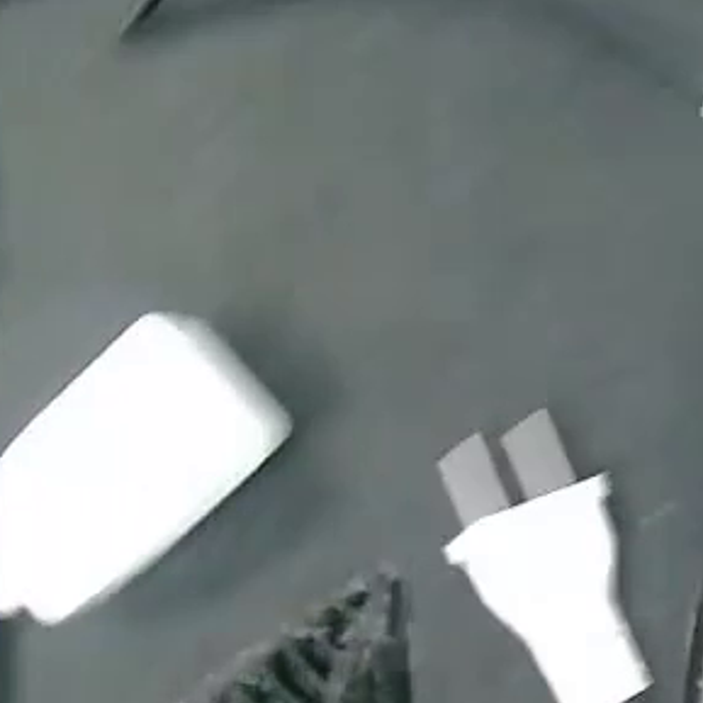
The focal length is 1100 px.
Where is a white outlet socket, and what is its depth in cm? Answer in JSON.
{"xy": [122, 465], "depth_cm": 18.2}
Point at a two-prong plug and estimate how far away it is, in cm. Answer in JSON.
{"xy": [555, 572], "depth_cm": 19.0}
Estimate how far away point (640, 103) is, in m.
0.197
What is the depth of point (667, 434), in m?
0.195
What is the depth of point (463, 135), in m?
0.201
